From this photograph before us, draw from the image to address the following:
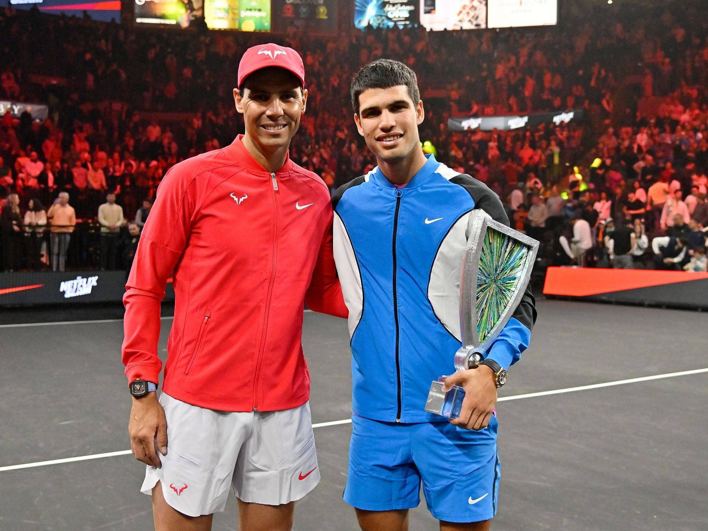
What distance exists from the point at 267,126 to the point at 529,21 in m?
25.9

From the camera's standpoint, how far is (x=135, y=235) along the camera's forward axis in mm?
14155

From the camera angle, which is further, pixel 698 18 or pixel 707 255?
pixel 698 18

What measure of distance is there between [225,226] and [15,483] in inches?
118

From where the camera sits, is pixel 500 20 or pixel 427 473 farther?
pixel 500 20

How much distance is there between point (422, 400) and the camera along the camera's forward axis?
247 centimetres

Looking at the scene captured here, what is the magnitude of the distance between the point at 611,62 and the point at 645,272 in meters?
12.0

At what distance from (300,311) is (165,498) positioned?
76 cm

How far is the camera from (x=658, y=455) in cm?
524

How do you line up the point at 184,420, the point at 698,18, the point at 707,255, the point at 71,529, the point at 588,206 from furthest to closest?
the point at 698,18
the point at 588,206
the point at 707,255
the point at 71,529
the point at 184,420

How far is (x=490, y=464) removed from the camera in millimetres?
2474

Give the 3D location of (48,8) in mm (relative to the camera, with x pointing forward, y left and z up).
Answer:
(21019, 8879, 7476)

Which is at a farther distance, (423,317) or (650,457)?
(650,457)

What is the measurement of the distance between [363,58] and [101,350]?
1882 cm

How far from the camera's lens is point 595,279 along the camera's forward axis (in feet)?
51.2

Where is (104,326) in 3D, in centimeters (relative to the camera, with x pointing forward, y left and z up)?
(1149, 396, -96)

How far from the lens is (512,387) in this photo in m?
7.27

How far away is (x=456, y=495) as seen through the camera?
94.0 inches

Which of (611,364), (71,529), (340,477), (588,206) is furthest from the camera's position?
(588,206)

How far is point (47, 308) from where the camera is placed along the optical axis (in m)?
13.1

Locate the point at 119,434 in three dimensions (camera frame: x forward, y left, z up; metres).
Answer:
(5.54, 1.79, -1.29)

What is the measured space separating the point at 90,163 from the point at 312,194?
620 inches

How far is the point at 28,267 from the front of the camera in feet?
43.3
